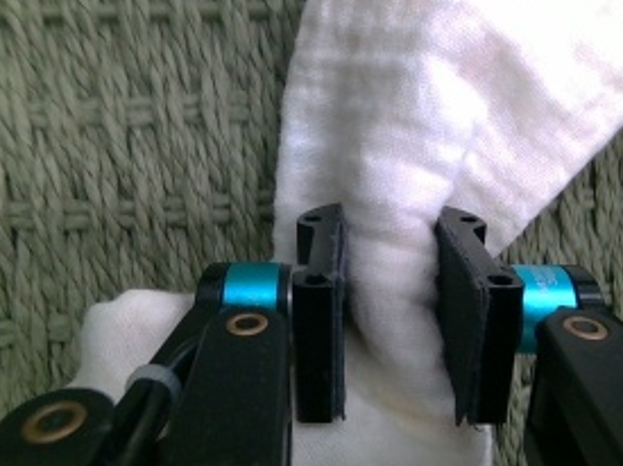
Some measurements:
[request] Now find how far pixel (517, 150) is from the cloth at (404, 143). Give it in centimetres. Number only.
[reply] 2.4
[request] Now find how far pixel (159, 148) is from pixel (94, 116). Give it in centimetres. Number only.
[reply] 1.5
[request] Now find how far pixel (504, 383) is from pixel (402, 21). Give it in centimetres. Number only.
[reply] 6.5
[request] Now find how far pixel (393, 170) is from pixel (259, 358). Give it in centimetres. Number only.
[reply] 4.3
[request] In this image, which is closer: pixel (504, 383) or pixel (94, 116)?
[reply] pixel (504, 383)
